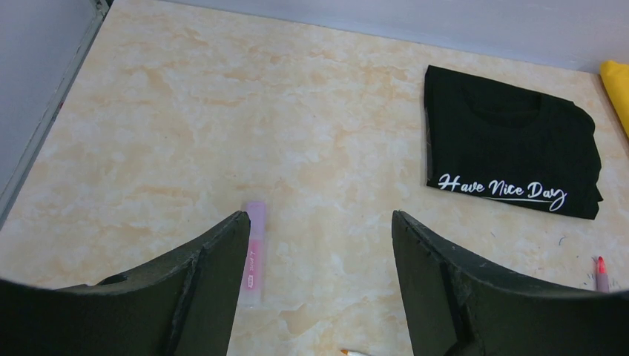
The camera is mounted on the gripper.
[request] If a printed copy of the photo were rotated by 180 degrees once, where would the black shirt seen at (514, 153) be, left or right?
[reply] left
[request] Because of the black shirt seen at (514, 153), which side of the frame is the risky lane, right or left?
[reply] right
